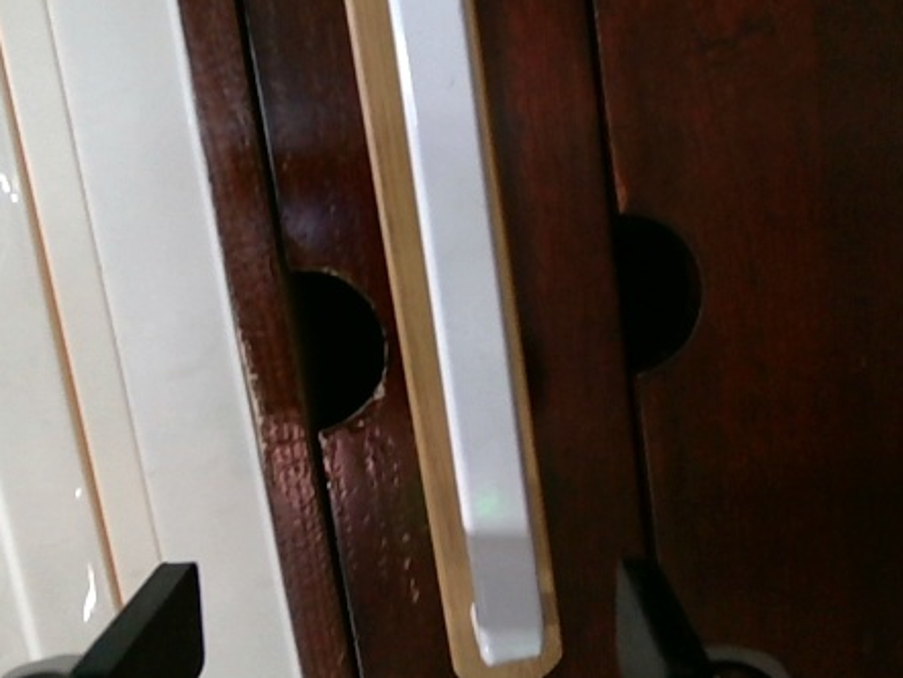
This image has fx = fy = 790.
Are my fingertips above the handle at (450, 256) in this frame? No.
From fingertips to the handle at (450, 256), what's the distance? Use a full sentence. The distance separating the handle at (450, 256) from the fingertips is 6.0 cm.
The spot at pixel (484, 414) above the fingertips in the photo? Yes.
